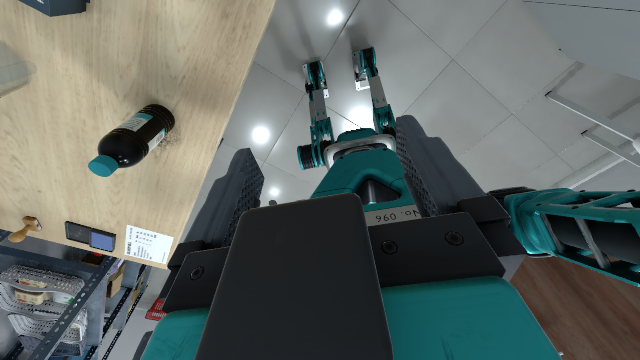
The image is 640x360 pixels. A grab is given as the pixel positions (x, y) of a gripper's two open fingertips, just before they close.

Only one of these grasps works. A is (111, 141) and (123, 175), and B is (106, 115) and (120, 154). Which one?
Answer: A

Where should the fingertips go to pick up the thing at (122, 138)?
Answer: [[91, 143], [133, 170]]

